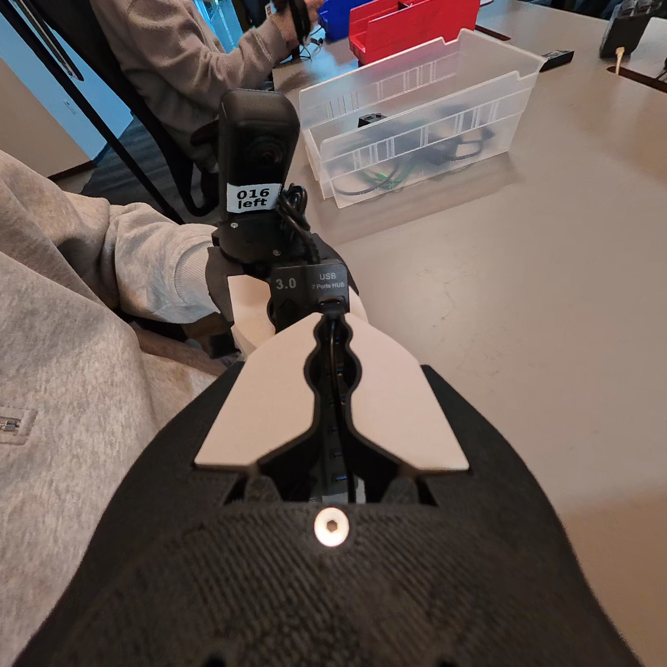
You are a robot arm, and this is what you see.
camera to the spot at pixel <646, 642> distance pls
Tell me briefly.
0.154 m from the camera.
Distance between the spot at pixel <271, 310> and the spot at pixel <155, 354> please
Tell me briefly.
The distance is about 0.235 m.
The spot at pixel <576, 233> is how far from the camera? Tell me briefly.
0.312 m.
If I'm looking through this camera, how far away is the spot at pixel <353, 462>? Tell me briefly.
I'd estimate 0.075 m.
Let me know the depth of the spot at pixel <155, 354>. Tell me briefly.
0.339 m from the camera.
Depth reading at the spot at pixel <221, 366>? Tell me briefly.
Approximately 0.341 m.
Tell me the distance from the camera to the spot at pixel <263, 17>. Tell me briefly.
Somewhere near 1.494 m.
